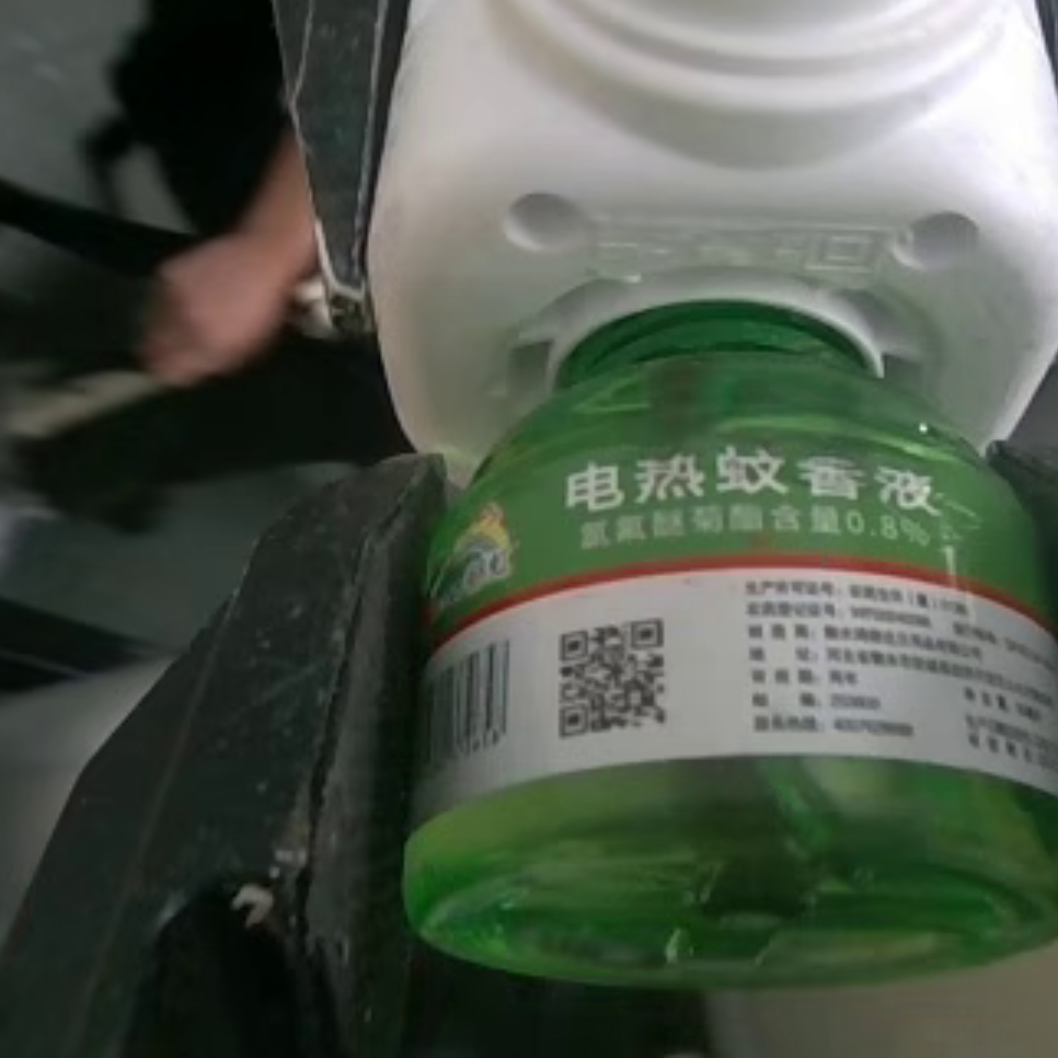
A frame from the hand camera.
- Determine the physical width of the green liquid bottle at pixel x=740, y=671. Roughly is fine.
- Approximately 3 centimetres.
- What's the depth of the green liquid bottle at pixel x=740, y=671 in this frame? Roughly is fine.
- Approximately 7 centimetres.
